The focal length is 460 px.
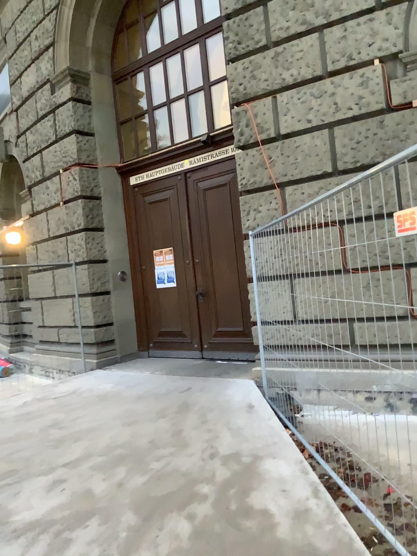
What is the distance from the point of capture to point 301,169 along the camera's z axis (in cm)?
492

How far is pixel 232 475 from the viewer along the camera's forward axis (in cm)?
310

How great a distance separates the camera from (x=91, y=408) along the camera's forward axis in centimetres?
481

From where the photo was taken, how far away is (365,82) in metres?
4.59

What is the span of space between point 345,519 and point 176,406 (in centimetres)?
218

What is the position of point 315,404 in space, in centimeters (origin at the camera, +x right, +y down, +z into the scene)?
(74, 91, 318)

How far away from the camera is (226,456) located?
11.2 ft

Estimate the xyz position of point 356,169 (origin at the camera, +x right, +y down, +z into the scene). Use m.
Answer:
(1.48, -1.02, 4.59)

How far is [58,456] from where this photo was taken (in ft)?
12.1

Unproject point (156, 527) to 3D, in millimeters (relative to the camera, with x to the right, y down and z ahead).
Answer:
(-283, 1416, 2553)

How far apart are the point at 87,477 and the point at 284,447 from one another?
144 cm

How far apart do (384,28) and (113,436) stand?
15.1ft

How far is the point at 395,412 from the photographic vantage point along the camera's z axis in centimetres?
221

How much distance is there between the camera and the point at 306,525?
8.14 ft

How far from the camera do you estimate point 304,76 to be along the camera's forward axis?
4.92 m

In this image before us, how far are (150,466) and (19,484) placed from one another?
91 centimetres
